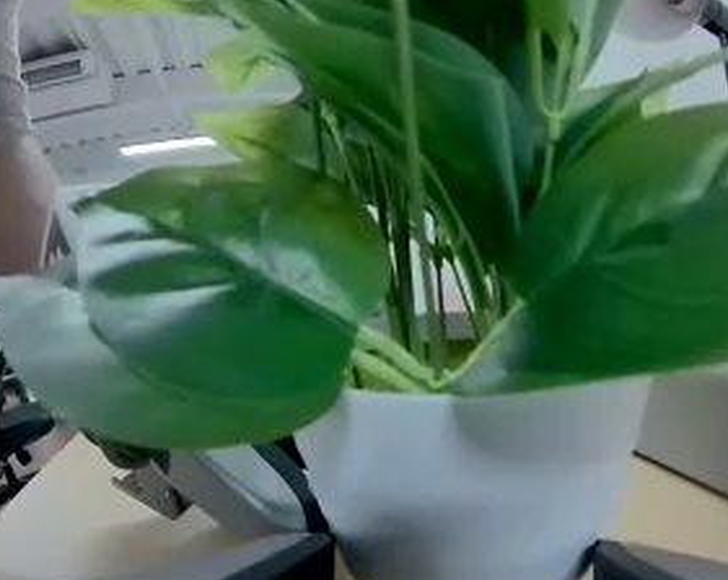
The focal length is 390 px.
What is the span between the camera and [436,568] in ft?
0.231

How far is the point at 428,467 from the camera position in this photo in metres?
0.064

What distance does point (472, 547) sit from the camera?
6.6cm

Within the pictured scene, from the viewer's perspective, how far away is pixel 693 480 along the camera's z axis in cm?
16.1
